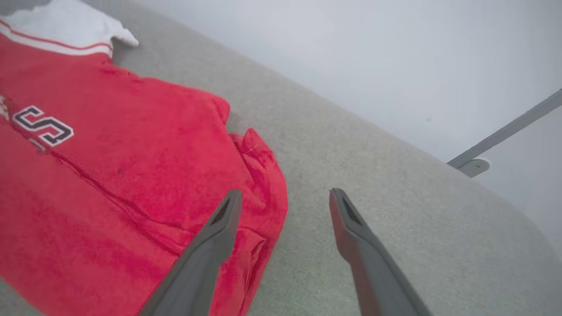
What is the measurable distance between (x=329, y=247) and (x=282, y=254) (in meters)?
0.045

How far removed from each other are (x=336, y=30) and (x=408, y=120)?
0.239 meters

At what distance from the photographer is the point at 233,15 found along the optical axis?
1.441 ft

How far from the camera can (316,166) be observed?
0.789 feet

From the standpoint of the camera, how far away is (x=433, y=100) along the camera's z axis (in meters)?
0.401

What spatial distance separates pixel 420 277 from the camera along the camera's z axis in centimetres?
20.2

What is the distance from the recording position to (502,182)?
0.499 metres

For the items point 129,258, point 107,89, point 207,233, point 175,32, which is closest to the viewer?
point 207,233

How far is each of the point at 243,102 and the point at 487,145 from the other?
0.520 metres

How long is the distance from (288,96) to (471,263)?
0.287 metres

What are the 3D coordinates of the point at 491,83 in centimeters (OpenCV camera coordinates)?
(34.9, -12.0, 34.0)

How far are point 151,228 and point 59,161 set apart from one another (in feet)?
0.348

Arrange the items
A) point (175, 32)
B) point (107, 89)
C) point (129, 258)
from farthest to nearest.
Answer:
point (175, 32)
point (107, 89)
point (129, 258)

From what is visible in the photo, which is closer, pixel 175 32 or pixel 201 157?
pixel 201 157

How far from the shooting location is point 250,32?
0.453 metres

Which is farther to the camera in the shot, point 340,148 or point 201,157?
point 340,148

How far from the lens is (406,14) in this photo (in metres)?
0.325

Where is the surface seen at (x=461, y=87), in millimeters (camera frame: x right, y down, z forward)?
(316, -120, 364)

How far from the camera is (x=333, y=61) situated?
1.405ft

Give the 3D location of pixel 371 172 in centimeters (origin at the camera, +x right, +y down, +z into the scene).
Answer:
(10.8, 2.0, 25.5)

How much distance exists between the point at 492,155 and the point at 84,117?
0.702 m

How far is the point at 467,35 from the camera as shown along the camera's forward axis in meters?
0.309
